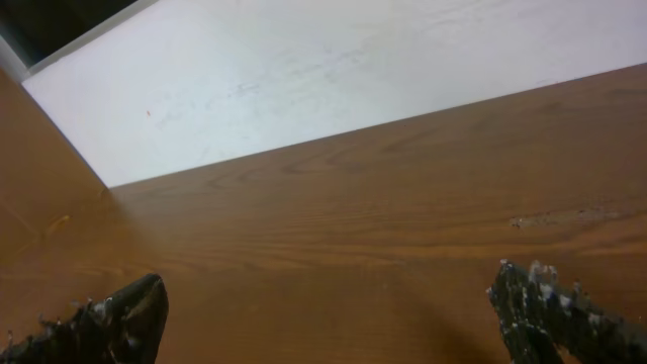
The spot at column 591, row 54 is at a depth of 0.473 m.
As the crow flies, the spot at column 348, row 321 to the spot at column 124, row 316 is 0.249 m.
Relative to the camera, the spot at column 70, row 53 sits at a depth of 0.771 m.
